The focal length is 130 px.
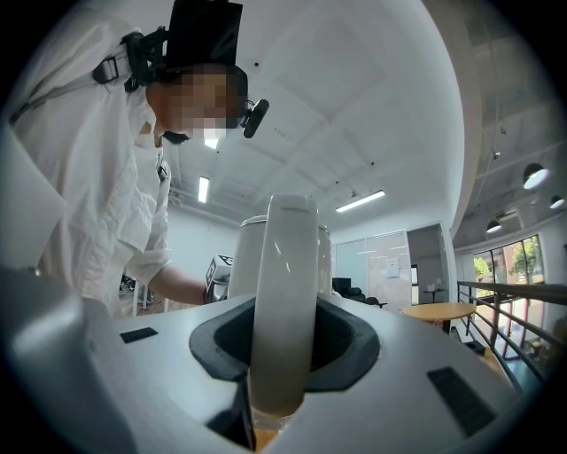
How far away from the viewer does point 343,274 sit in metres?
3.868

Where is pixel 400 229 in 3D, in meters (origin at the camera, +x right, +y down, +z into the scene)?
(3.048, 0.134, 2.857)

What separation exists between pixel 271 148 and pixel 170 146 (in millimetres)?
2509

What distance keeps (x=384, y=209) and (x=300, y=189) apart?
2627 mm

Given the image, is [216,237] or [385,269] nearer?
[385,269]

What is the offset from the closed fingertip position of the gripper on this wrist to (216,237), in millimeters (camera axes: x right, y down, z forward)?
(-2463, 429, 4505)

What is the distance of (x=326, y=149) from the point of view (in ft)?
8.830

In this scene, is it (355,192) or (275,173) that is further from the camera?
(275,173)

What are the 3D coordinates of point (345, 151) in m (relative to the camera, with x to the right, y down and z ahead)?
(1.397, -1.637, 2.628)

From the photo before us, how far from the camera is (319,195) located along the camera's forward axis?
4.285m

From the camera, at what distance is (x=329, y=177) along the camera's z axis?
3.499 m

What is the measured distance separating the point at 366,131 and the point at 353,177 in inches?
52.54

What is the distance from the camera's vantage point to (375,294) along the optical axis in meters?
2.854

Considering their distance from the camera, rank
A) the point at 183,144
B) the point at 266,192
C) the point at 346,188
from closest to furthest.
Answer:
1. the point at 183,144
2. the point at 346,188
3. the point at 266,192

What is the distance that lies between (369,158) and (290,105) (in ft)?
6.973

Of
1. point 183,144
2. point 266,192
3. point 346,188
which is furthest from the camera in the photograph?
point 266,192

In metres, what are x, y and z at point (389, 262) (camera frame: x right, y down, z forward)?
(2.711, 0.973, 2.842)

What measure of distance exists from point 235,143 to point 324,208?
360.3 cm

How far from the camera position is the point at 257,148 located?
286.2 centimetres

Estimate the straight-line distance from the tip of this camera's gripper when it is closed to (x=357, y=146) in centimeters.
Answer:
334.1

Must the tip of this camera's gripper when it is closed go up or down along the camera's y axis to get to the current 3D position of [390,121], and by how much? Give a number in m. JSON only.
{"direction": "up", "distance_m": 1.977}

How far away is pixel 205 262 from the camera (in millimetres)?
4150

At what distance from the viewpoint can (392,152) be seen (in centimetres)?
230.5

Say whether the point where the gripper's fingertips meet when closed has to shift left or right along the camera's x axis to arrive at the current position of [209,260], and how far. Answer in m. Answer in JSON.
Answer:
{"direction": "left", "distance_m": 2.588}

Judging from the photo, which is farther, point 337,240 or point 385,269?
point 337,240

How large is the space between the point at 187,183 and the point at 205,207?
42.88 inches

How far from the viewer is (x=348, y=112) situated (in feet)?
6.000
